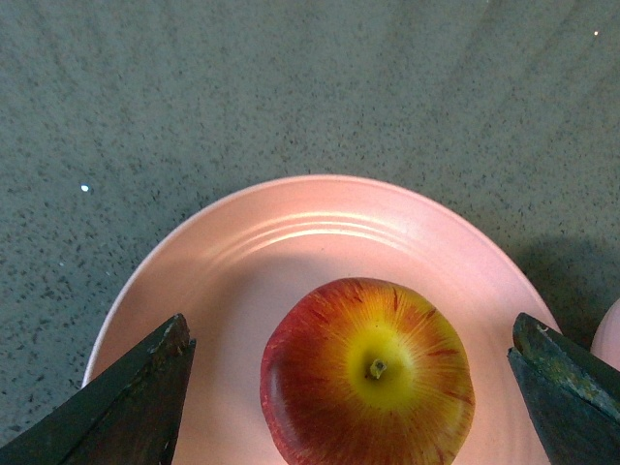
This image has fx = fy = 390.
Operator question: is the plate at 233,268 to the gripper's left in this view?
yes
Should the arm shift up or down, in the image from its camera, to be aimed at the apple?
down
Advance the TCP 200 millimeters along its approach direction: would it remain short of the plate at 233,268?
no
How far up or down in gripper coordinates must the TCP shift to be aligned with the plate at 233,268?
35 millimeters down
